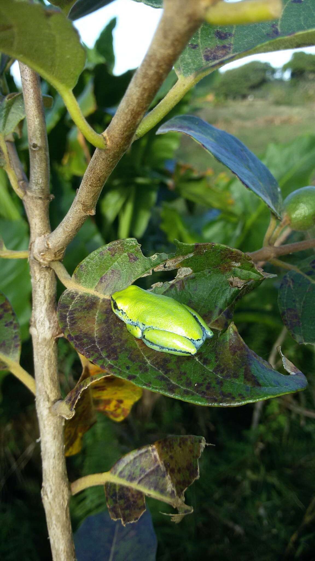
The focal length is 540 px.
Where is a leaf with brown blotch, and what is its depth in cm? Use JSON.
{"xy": [155, 477], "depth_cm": 16.8}
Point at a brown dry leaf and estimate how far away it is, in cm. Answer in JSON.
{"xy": [79, 419], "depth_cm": 17.9}
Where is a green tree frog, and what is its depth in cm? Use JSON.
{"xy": [161, 321], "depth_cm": 16.3}
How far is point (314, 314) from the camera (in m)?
0.183
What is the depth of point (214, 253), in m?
0.151
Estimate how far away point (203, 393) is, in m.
0.130
